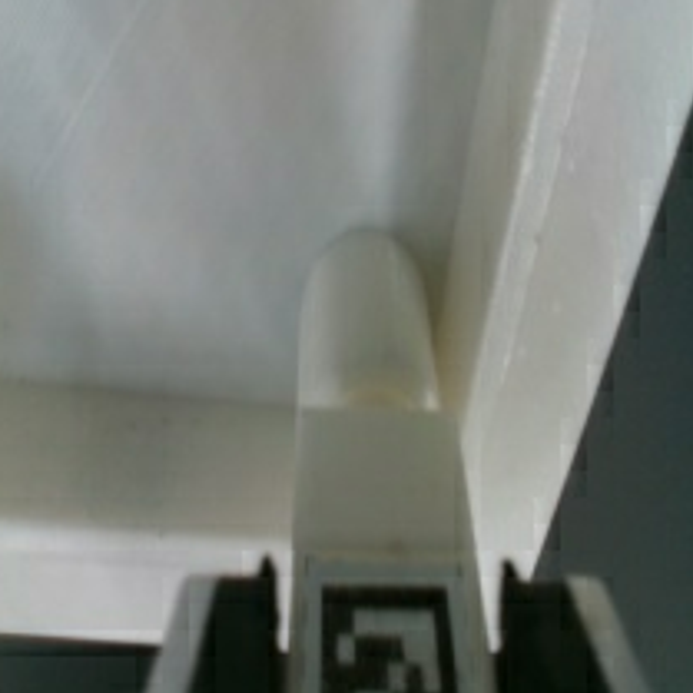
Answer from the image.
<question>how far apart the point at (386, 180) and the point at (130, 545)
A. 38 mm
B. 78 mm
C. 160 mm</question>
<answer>B. 78 mm</answer>
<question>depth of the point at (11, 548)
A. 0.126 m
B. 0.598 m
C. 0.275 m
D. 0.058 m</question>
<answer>A. 0.126 m</answer>
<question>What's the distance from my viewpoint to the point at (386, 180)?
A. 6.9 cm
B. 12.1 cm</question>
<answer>B. 12.1 cm</answer>
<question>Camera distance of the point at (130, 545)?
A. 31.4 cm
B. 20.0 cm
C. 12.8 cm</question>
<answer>C. 12.8 cm</answer>
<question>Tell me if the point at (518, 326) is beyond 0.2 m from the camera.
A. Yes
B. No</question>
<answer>B. No</answer>
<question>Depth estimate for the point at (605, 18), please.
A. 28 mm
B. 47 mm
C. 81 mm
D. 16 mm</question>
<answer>C. 81 mm</answer>
